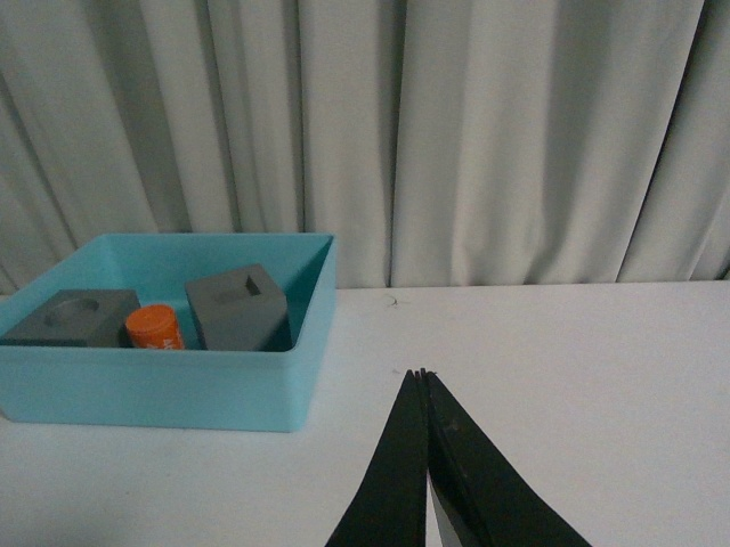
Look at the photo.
What left-right shift would put the TCP in line with the square-recess gray cube at column 236, row 304? Answer in a sentence. Compared with the fingertips, the square-recess gray cube at column 236, row 304 sits off to the side by 14.4 cm left.
Current distance from fingertips to the orange cylinder? Answer in a sentence. From the fingertips, the distance to the orange cylinder comes to 41.2 cm.
